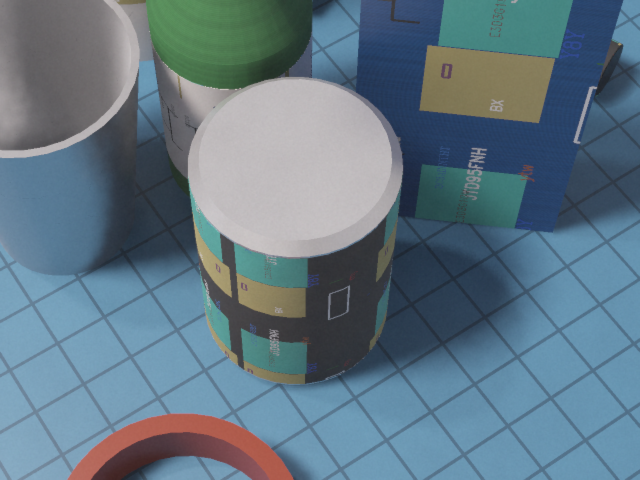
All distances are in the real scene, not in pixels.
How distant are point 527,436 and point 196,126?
176 mm

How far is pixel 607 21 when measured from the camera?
474 millimetres

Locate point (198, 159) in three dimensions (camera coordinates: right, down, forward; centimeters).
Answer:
(-4.1, -2.7, 48.0)

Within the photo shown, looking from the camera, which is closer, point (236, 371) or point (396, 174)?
point (396, 174)

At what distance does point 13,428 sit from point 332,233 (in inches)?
6.53

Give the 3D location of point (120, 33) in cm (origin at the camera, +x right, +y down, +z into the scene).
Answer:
(-7.4, -7.6, 52.1)

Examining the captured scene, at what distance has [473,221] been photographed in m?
0.594

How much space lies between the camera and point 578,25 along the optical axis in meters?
0.477

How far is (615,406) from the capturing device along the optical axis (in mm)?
555

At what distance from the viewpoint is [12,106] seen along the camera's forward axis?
0.572 meters

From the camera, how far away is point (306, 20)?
1.702 ft

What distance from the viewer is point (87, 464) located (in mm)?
515

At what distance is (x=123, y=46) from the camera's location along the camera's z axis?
0.523 metres

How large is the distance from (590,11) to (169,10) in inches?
5.89

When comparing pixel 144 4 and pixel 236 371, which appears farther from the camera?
pixel 144 4
